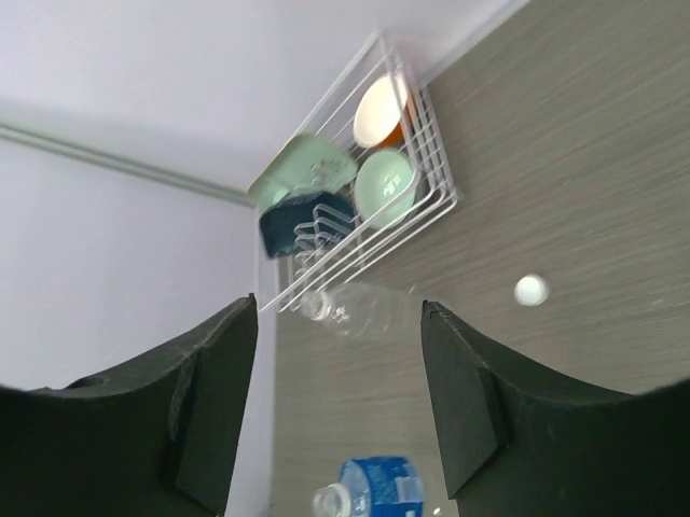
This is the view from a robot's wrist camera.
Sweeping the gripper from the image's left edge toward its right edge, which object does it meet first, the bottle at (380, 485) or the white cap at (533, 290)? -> the bottle
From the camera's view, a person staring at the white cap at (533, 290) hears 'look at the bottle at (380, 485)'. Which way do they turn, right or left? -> left
